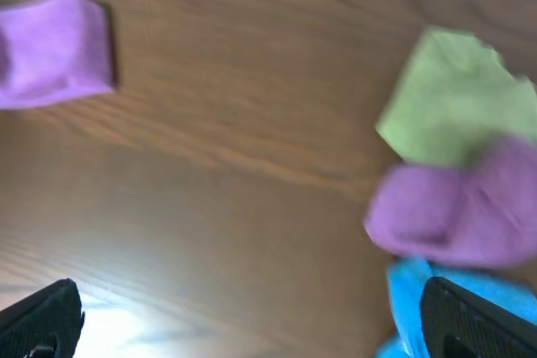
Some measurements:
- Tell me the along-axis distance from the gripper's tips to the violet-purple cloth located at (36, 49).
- ~34.7 cm
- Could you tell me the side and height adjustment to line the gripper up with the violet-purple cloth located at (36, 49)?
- Left 24.1 cm and up 3.8 cm
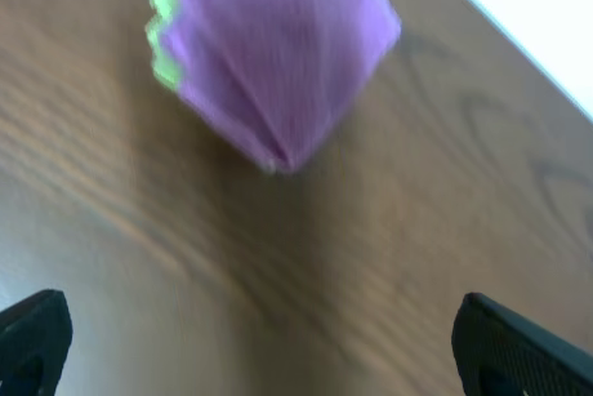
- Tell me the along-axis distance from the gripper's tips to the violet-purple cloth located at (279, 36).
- ~16.5 cm
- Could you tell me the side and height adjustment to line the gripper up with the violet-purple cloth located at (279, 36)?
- Right 1.1 cm and up 3.5 cm
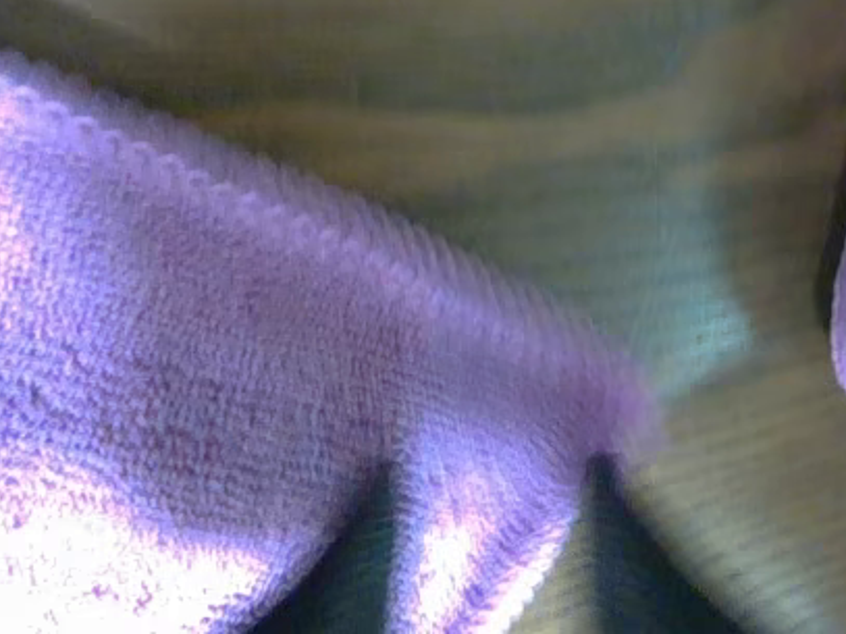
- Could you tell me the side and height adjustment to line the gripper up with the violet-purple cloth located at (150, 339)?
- Left 4.1 cm and up 2.7 cm
